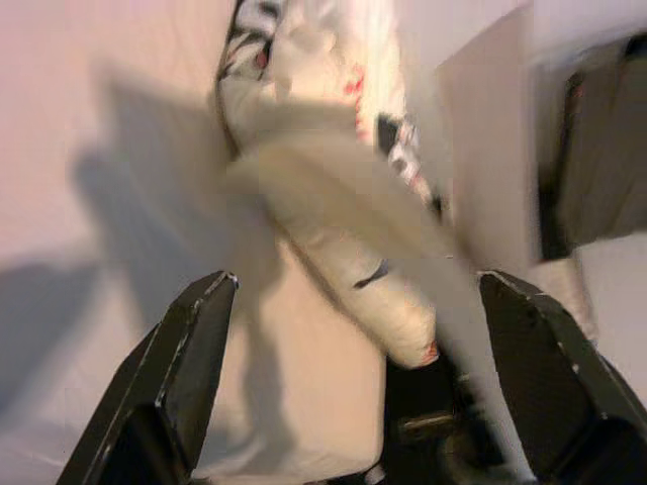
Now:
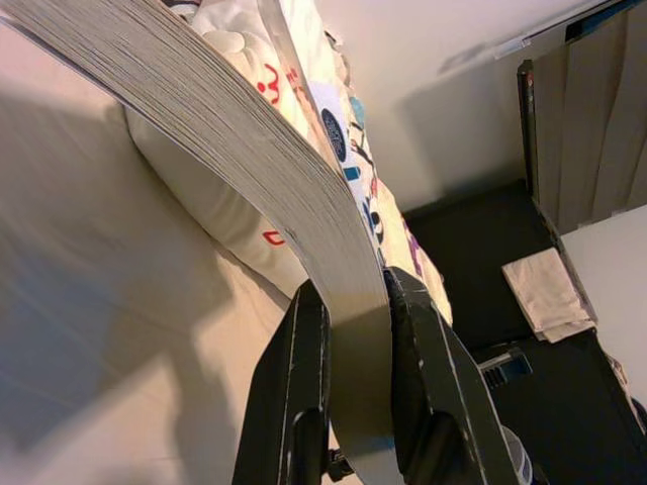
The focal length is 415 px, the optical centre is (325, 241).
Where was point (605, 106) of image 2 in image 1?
out of view
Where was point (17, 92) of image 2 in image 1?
[154, 88]
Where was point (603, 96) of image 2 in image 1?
out of view
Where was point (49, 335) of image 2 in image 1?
hidden
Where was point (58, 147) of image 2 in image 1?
[177, 139]
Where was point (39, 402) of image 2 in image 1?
hidden
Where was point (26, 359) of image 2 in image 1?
hidden
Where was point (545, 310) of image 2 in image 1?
hidden
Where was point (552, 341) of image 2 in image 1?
hidden
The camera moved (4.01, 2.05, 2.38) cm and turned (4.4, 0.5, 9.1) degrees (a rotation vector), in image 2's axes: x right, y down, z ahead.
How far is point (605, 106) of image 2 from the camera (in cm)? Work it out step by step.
Same point in image 1: out of view, so can't triangulate
Estimated depth ≈ 96.0 cm
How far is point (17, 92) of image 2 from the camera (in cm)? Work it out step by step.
Same point in image 1: (154, 88)
Lens distortion: small
Without the rotation = (154, 88) rotated by (-4.4, -0.5, -9.1) degrees = (134, 151)
Parallax in x = 134 − 17 = 117 px
Pixels from centre = 134 − 325 = -191 px
Depth = (focal length × move right − pixels from centre × move ahead) ÷ parallax = (415 × 4.01 − (-191) × 2.38) ÷ 117 = (1664.15 − (-454.58)) ÷ 117 = 2118.73 ÷ 117 = 18.1 cm
